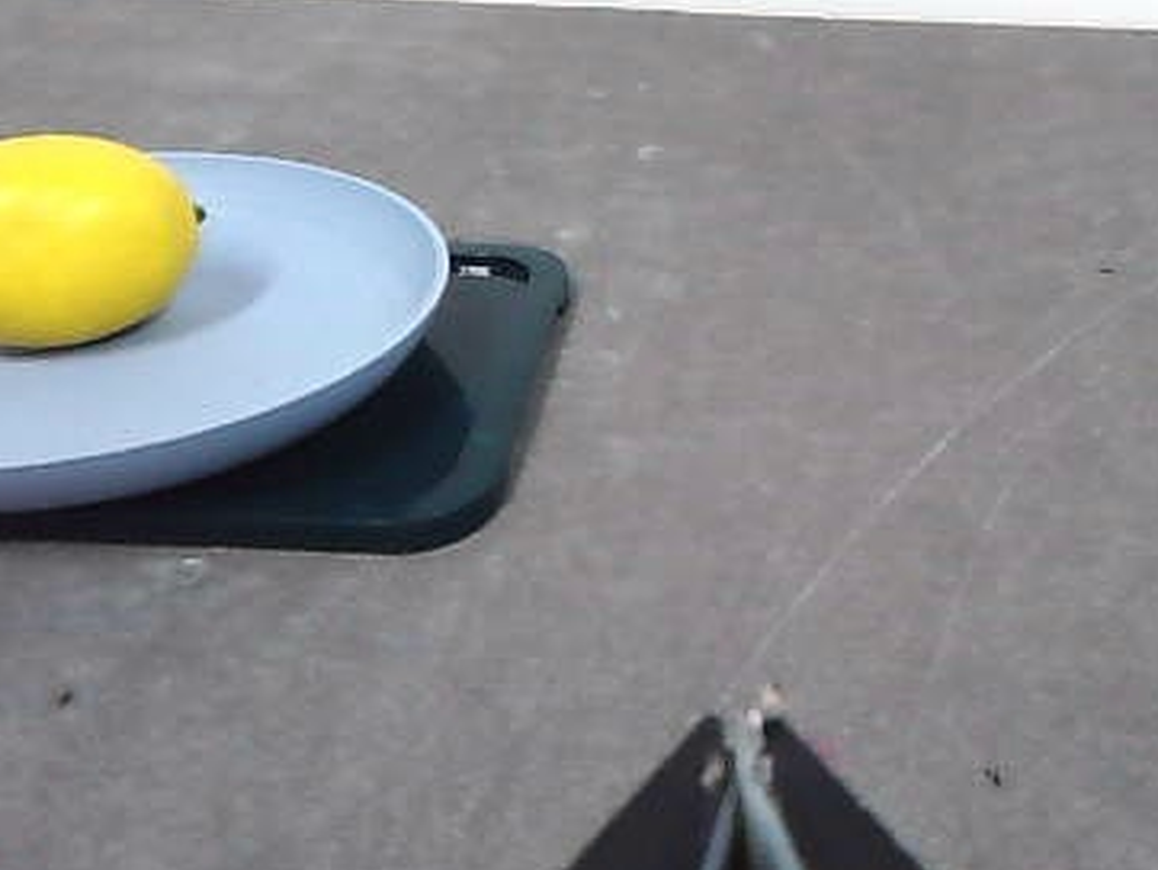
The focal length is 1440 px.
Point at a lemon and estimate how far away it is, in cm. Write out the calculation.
Position in the image: (43, 239)
Edges: (41, 136), (41, 348)
Size in pixels = 348 - 136 = 212 px
True size: about 5.6 cm
Distance = focal length * true size / size in pixels = 1440 * 5.6 / 212 = 38.0 cm
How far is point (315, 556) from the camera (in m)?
0.351
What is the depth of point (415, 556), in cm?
35.2
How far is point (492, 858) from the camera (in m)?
0.276
